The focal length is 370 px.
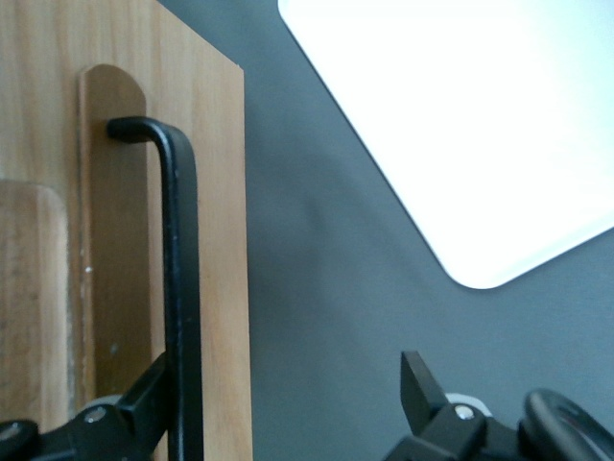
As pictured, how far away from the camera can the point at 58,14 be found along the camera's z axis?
5.27 inches

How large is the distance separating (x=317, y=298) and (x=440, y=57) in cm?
27.6

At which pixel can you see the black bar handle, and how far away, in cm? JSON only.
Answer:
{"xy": [181, 289], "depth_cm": 12.3}

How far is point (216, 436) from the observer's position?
20.0 cm

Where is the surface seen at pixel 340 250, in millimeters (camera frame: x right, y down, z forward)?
(31, 21, 401)

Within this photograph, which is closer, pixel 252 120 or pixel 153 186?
pixel 153 186

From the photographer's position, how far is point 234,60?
1.438 feet

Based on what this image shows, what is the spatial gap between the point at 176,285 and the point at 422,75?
0.332 m

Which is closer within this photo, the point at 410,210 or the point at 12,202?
the point at 12,202

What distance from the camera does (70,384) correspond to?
13.6 cm

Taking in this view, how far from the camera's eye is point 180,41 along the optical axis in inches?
7.49

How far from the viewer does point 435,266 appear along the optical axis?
36.5cm

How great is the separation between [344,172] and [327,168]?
2.0 centimetres

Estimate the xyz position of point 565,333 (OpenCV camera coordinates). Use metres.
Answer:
(0.228, 0.092, 0.328)

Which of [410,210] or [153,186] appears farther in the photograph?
[410,210]

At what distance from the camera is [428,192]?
14.28 inches

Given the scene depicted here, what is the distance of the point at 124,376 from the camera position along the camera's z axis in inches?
5.78

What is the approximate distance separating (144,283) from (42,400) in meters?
0.054
